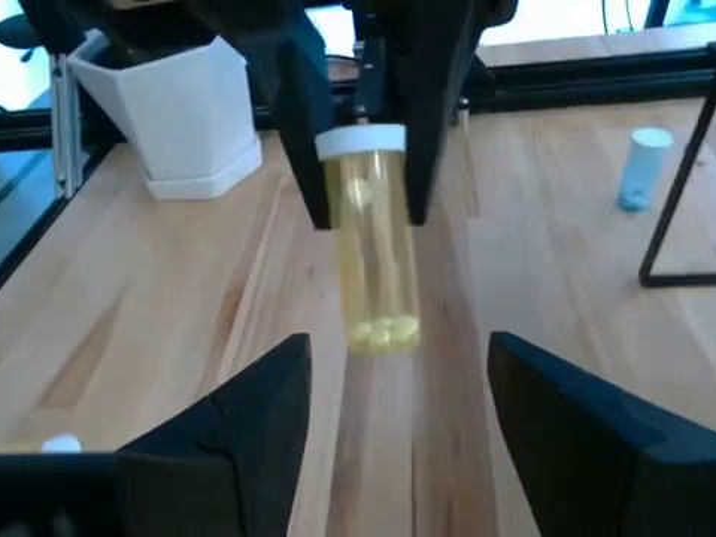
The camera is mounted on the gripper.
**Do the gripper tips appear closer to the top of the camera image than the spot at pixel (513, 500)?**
yes

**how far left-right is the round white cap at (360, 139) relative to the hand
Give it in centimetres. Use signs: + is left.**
1.1

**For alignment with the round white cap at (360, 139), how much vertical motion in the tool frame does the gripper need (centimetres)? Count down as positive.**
-4.2

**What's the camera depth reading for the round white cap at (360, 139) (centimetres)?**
13.9

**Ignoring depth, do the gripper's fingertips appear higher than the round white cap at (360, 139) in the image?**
no

